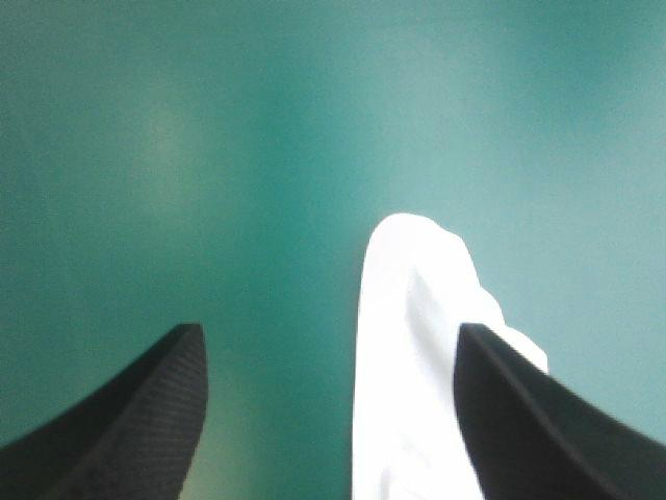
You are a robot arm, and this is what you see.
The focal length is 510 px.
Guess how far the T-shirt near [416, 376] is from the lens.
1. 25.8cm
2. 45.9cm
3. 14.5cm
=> 1
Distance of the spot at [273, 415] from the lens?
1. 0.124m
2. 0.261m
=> 2
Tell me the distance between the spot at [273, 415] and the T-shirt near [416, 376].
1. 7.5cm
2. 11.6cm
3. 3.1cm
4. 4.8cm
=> 1
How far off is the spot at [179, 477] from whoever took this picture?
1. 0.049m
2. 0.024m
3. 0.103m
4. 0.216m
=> 3
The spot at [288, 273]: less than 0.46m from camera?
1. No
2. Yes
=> 2
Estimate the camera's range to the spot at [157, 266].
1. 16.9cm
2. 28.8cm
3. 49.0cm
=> 2
